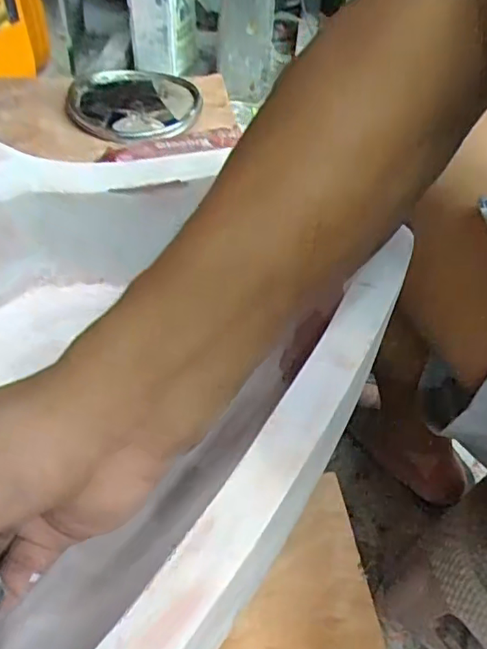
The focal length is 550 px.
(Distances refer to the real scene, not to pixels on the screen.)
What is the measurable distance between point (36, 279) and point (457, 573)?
0.393 meters

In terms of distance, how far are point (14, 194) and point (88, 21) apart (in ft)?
5.101

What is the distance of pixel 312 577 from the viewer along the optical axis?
12.74 inches

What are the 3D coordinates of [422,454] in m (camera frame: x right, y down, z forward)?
(0.195, 0.143, 0.584)

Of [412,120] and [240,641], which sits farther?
[240,641]

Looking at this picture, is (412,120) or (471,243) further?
(471,243)

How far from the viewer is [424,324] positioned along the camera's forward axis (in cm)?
43.8

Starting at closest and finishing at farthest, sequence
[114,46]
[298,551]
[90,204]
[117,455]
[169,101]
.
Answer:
[117,455]
[298,551]
[90,204]
[169,101]
[114,46]

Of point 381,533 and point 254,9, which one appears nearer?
point 381,533

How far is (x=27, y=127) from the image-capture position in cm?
69.4

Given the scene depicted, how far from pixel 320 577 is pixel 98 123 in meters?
0.564

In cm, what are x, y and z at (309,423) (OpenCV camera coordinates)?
(3.0, 4.5, 24.6)

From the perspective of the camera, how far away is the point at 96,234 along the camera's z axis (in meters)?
0.387

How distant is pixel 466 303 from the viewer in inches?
16.55

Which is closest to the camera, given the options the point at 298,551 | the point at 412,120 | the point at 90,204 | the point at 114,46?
the point at 412,120

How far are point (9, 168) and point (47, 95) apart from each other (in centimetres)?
39.1

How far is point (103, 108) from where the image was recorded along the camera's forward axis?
2.258 feet

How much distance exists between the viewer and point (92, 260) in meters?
0.402

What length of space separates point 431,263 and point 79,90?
0.511m

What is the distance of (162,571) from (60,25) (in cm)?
146.0

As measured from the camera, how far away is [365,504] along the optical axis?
0.636 meters

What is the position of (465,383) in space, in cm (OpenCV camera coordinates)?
(18.6, 5.0, 45.3)

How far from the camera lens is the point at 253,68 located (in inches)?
53.21
